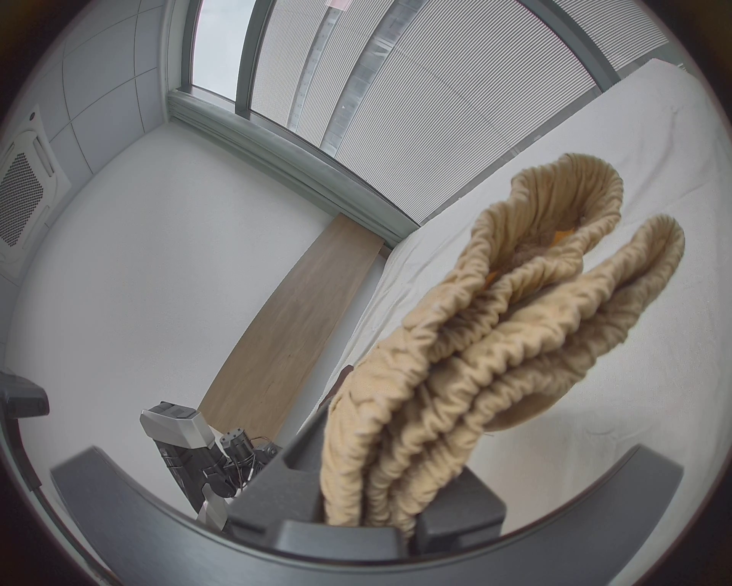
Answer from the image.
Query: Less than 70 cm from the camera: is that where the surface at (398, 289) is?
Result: No
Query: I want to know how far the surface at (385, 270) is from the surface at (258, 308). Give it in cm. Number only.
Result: 79.0
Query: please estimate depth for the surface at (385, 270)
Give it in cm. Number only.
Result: 125.2
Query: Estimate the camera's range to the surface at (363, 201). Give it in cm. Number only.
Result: 118.0
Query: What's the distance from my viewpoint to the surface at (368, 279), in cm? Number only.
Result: 132.6
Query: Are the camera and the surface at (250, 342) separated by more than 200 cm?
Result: No
